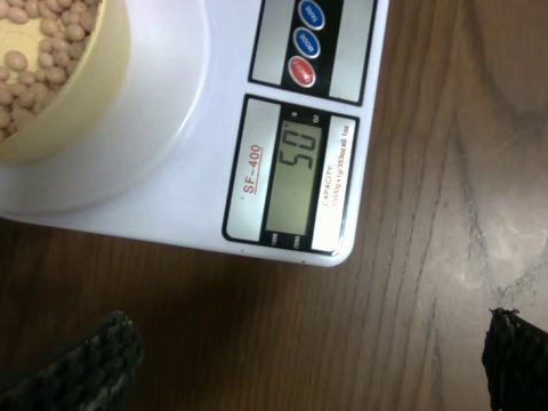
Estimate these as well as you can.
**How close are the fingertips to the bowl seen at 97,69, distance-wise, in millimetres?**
106 millimetres.

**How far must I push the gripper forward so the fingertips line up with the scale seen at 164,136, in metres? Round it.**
0.08 metres.

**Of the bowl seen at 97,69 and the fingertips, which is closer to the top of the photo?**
The bowl seen at 97,69.

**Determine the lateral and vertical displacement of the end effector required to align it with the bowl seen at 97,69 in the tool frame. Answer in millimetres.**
69 millimetres to the left; 60 millimetres up.

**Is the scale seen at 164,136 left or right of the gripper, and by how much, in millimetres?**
61 millimetres to the left.

